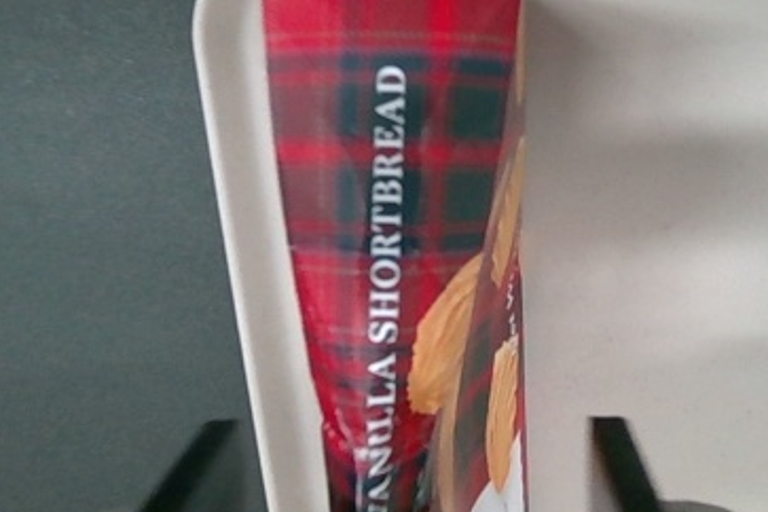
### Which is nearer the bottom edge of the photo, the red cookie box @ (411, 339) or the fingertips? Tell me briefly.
The fingertips are closer to the bottom edge than the red cookie box @ (411, 339).

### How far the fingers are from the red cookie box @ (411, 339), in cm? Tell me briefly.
Something like 4.9 cm.

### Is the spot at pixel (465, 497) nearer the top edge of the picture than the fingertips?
No.

